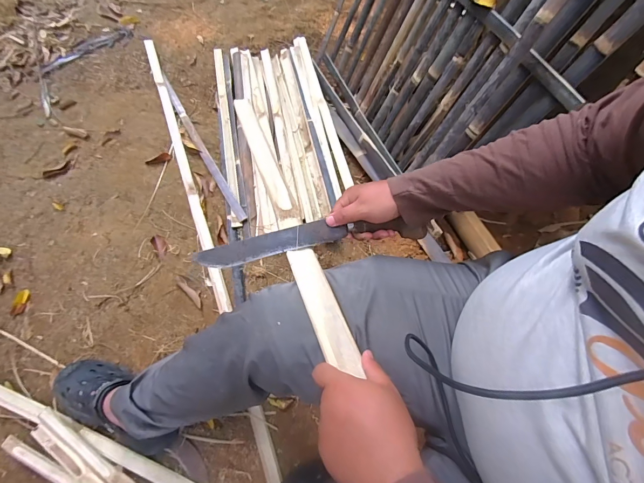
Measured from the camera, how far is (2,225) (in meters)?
0.970

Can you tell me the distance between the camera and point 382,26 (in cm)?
104.0

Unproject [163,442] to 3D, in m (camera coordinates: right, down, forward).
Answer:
(-0.344, 0.437, 0.712)

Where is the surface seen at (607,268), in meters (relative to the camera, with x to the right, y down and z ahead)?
(0.212, 0.020, 0.244)

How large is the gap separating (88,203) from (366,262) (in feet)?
3.096

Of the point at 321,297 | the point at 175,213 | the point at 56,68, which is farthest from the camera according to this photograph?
the point at 56,68

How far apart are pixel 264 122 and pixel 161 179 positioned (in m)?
0.401

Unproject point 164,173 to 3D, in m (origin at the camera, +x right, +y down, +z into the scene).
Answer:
(-0.506, -0.217, 1.053)

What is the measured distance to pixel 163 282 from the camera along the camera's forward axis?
2.947ft

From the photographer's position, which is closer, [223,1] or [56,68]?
[56,68]

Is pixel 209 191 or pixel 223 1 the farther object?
pixel 223 1

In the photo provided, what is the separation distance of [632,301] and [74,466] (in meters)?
0.943

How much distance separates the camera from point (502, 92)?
73.7 cm

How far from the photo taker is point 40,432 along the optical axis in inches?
27.29

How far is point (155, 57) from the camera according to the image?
1.295 m

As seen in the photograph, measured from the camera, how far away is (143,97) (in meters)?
1.230

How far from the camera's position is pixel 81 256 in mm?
921

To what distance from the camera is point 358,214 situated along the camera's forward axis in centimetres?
47.8

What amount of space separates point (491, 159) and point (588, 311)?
22.9 centimetres

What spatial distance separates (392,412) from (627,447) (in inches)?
6.72

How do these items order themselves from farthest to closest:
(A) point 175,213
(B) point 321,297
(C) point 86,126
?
(C) point 86,126, (A) point 175,213, (B) point 321,297

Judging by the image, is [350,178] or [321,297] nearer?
[321,297]

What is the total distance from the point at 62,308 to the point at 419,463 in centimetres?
95.8
